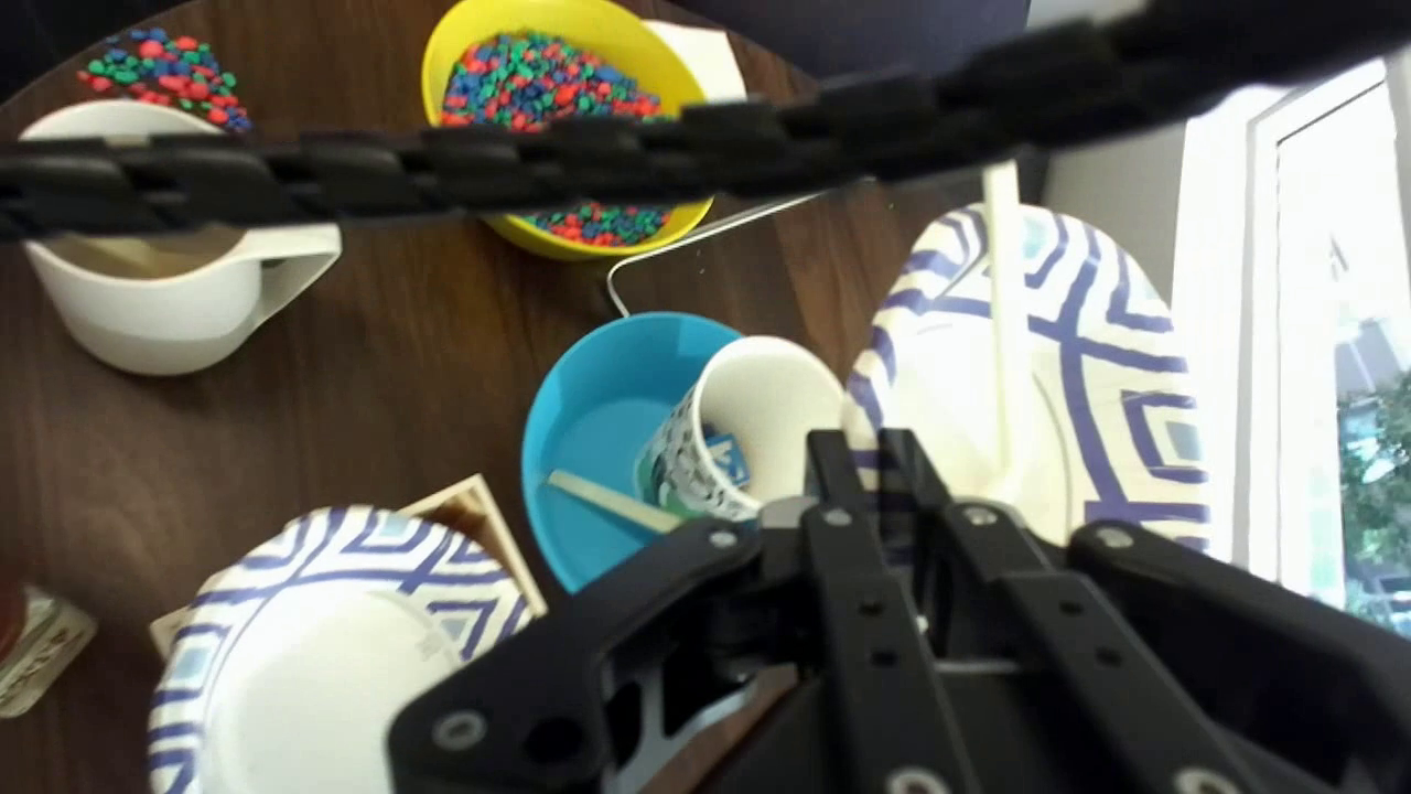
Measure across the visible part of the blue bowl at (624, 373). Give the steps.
Real span: about 14.4 cm
Opposite edges: (552, 570), (660, 314)
Span in the image = sqrt((660 - 552)^2 + (570 - 314)^2) = 278 px
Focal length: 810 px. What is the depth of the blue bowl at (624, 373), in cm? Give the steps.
Distance from the camera = focal length * real span / span in the image = 810 * 14.4 / 278 = 42.0 cm
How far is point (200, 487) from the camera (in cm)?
36.8
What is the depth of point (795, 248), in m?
0.588
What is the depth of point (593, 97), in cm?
49.6
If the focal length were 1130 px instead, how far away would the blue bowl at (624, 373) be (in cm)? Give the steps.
Distance from the camera = focal length * real span / span in the image = 1130 * 14.4 / 278 = 58.5 cm
